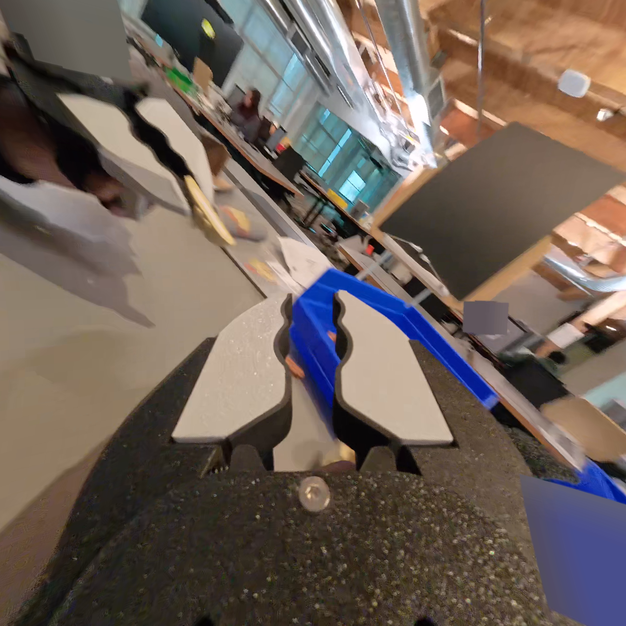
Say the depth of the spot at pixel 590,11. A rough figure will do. about 93 inches
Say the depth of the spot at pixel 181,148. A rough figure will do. about 7 inches
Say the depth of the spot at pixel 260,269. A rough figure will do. about 17 inches
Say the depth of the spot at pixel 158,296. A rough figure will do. about 10 inches
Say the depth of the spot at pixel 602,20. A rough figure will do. about 92 inches
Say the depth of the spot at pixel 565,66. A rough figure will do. about 99 inches
